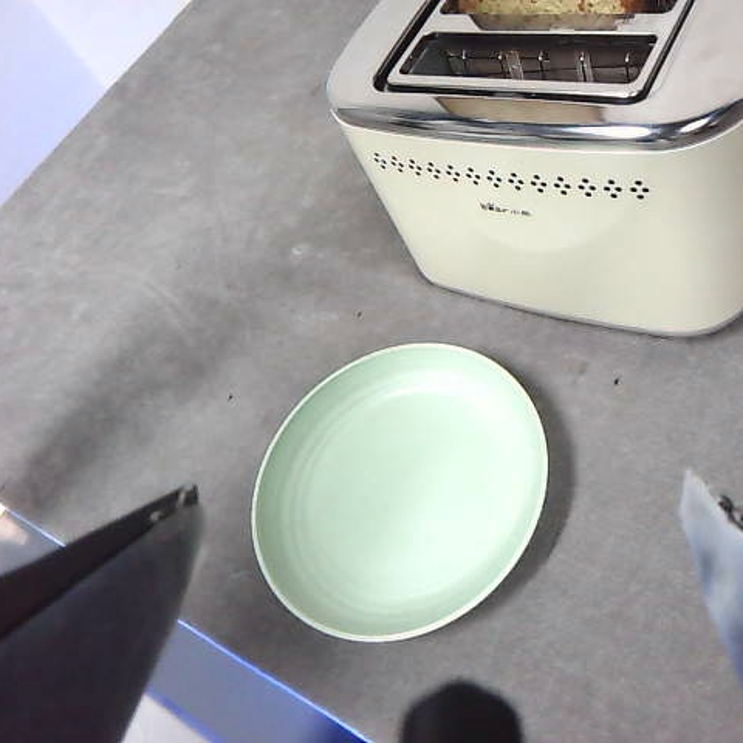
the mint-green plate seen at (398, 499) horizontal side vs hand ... left
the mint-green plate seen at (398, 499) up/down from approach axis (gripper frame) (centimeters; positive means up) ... -17
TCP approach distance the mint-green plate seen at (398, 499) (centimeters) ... 28
